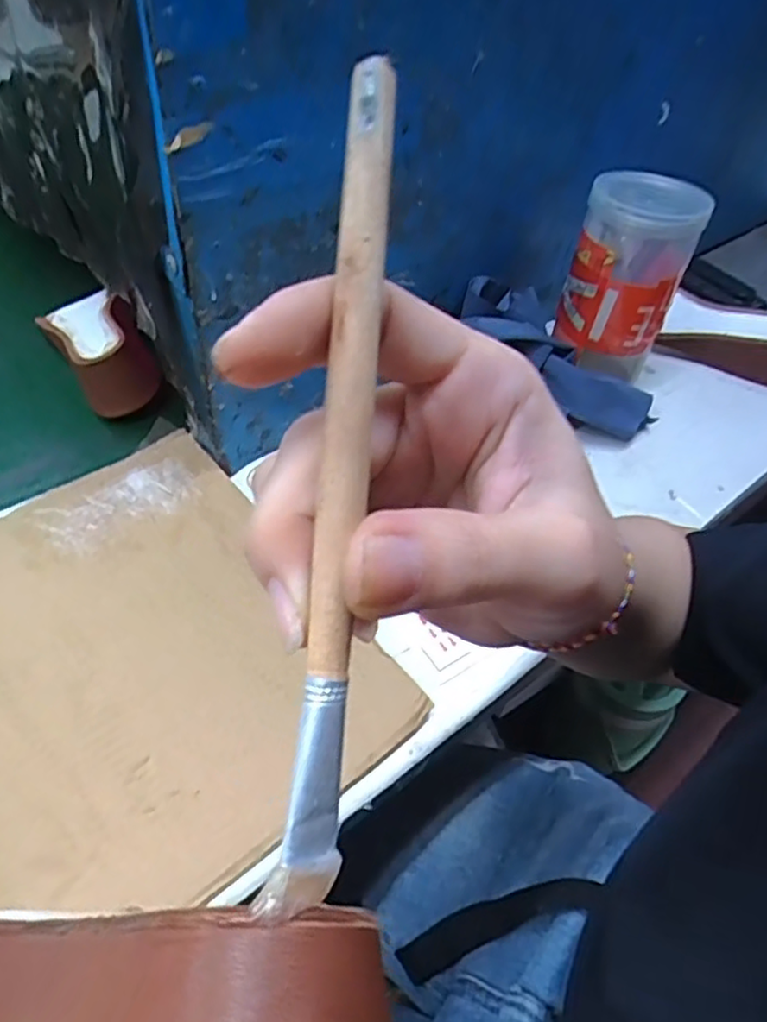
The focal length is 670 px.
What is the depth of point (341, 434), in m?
0.12
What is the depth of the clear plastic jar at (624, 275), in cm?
52.3
